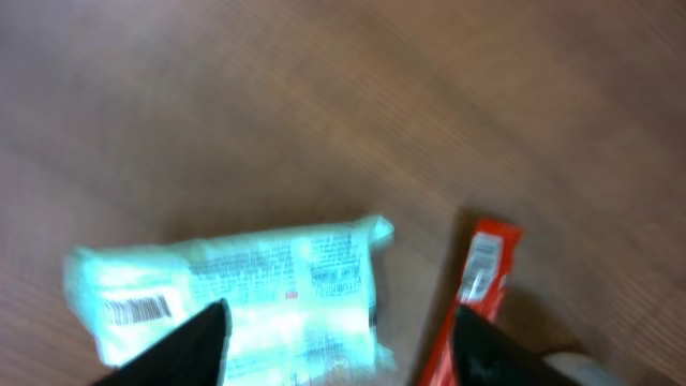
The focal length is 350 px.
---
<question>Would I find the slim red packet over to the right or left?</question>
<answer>right</answer>
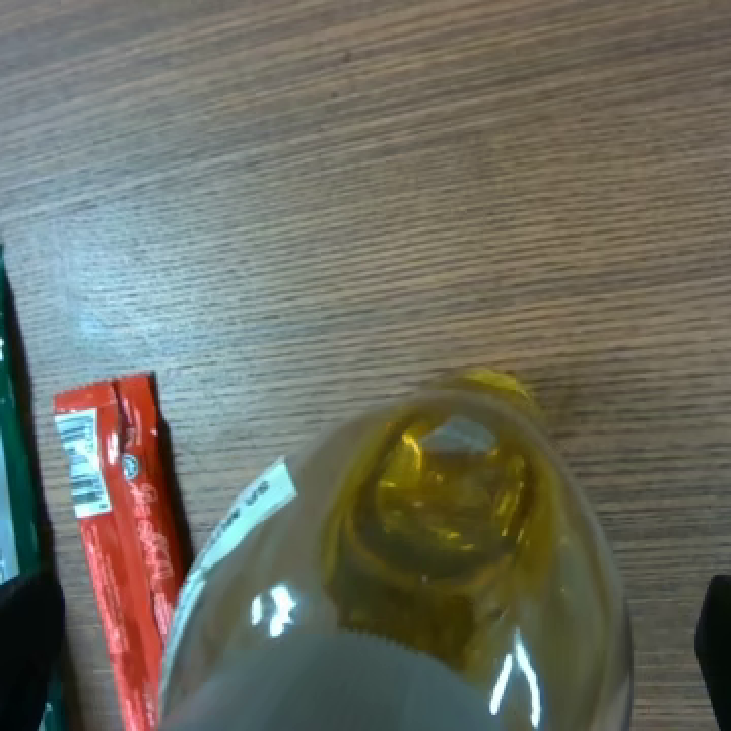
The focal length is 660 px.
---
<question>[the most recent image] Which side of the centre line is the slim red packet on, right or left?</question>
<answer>left</answer>
